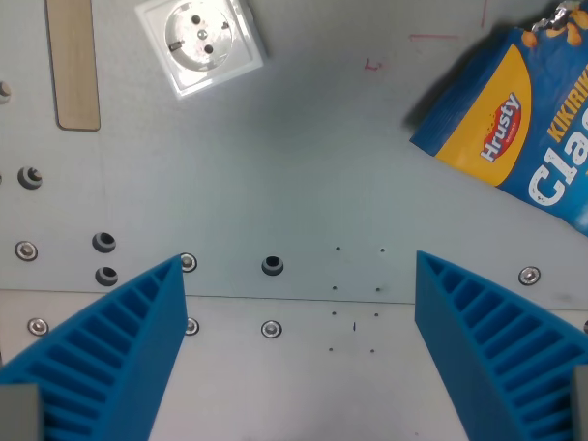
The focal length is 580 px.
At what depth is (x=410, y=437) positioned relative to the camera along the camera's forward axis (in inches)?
28.42

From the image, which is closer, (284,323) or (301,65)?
(301,65)

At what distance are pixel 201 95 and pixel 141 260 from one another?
18.7cm

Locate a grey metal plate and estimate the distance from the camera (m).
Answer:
(301, 171), 0.567 m

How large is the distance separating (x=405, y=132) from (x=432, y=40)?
8.4 cm

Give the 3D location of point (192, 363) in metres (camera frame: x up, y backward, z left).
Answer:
(-0.162, -0.665, 0.115)

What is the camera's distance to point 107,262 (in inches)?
23.85

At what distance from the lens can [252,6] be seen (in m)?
0.499

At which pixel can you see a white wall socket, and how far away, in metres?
(201, 34), 0.473 metres

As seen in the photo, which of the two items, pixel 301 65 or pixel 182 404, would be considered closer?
pixel 301 65

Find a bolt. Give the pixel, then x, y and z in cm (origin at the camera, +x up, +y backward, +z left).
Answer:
(272, 266), at (-4.9, -61.5, 2.3)

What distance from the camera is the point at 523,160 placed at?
52.8cm

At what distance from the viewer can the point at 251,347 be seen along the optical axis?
65.8cm

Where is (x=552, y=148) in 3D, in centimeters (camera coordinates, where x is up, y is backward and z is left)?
(6.4, -52.3, -22.9)

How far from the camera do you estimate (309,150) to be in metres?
0.558

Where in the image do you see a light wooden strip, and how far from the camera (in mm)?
(75,55), 514 mm

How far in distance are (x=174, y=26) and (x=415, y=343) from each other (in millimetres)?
420

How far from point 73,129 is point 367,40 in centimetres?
27.9

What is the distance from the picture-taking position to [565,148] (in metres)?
0.522

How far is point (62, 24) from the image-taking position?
0.503 metres
